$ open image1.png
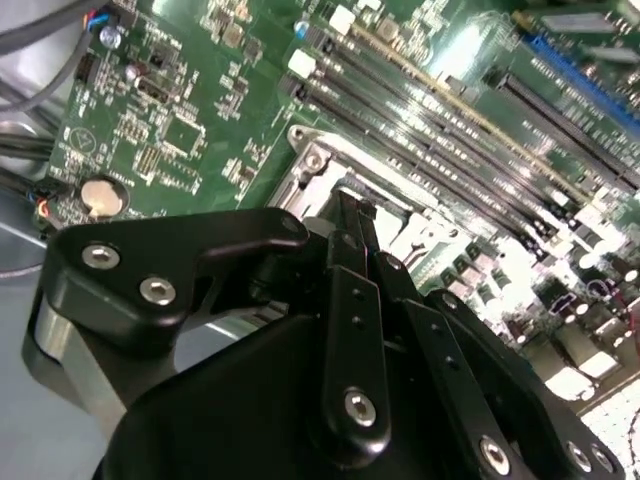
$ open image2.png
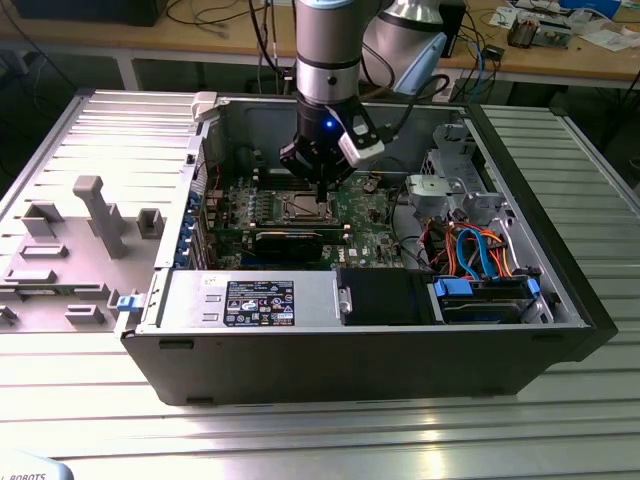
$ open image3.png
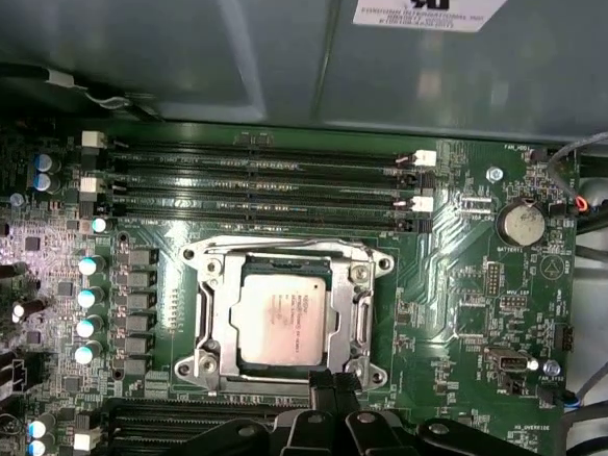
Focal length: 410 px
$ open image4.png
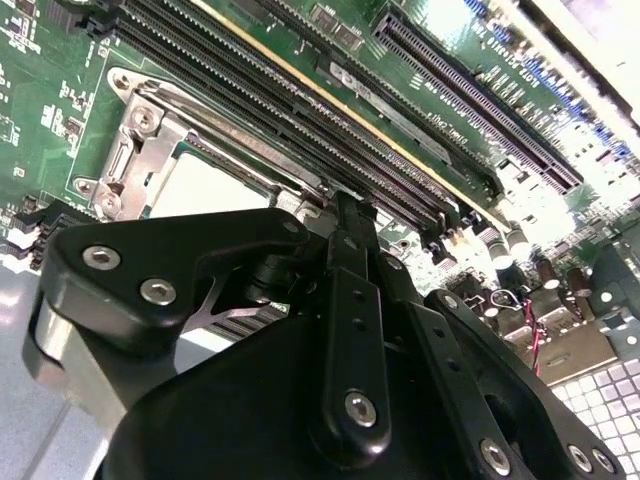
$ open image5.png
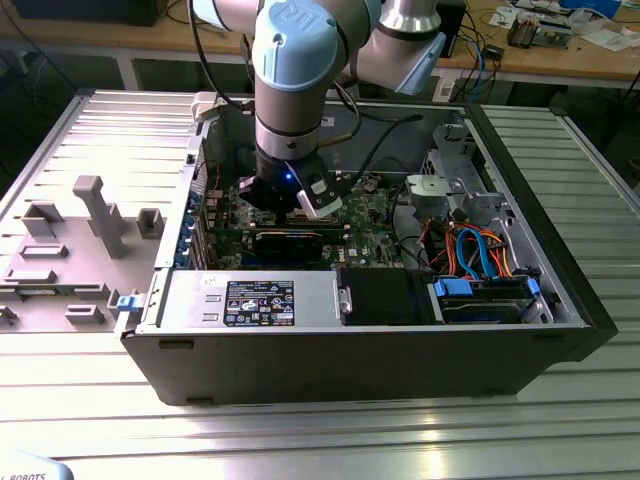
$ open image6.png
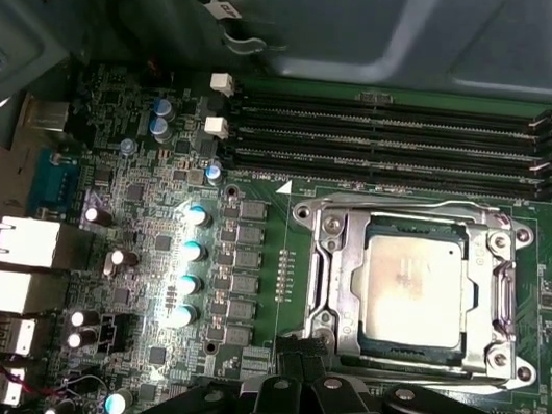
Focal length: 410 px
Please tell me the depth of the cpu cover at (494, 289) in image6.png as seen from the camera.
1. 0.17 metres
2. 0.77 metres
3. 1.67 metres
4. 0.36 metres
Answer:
1
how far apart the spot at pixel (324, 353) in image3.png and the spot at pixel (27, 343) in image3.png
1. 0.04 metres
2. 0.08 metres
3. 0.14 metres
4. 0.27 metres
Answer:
3
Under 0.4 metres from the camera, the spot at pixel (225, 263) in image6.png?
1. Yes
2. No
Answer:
1
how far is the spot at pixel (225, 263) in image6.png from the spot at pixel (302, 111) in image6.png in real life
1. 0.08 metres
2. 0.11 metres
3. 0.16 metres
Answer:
1
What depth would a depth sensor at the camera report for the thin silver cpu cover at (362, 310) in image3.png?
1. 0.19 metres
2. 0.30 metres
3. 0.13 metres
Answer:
1
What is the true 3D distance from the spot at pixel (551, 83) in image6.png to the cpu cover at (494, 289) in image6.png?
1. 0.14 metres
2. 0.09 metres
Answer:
2
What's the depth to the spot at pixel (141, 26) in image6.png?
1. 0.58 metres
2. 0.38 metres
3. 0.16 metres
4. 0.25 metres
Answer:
3
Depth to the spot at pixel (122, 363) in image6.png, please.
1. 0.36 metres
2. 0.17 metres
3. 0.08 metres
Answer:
2
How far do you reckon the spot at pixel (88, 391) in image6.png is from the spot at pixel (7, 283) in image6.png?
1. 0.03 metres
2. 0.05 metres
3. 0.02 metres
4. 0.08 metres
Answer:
2
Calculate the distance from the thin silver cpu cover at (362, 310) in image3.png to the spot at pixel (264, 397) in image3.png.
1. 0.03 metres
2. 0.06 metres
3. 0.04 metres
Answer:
2
